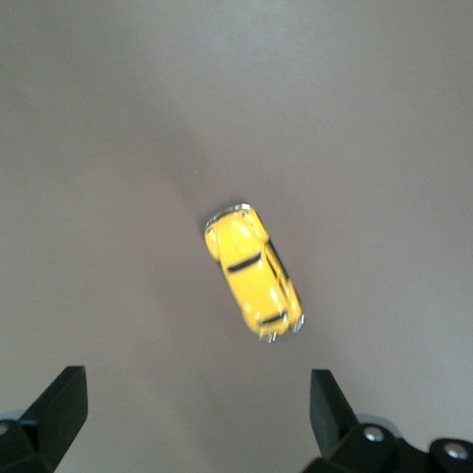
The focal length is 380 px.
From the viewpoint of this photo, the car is 29 cm away.
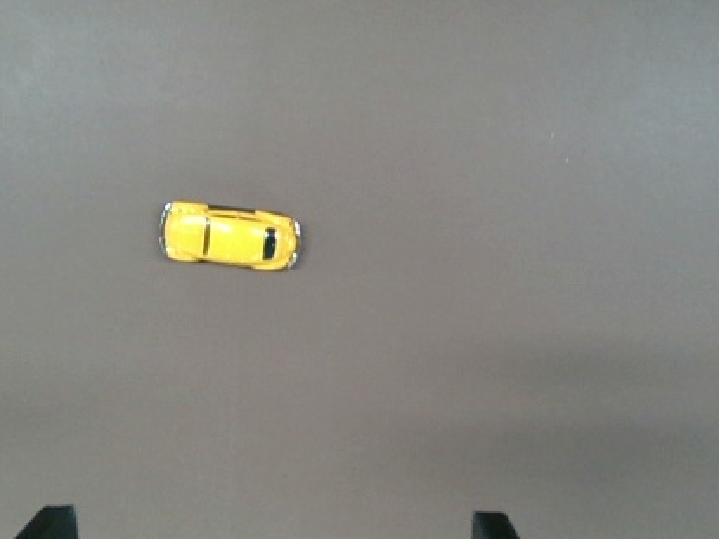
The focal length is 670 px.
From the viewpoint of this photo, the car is 52 cm away.
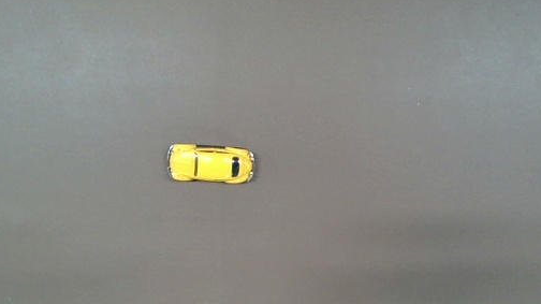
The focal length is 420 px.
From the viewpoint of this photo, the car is 52 cm away.
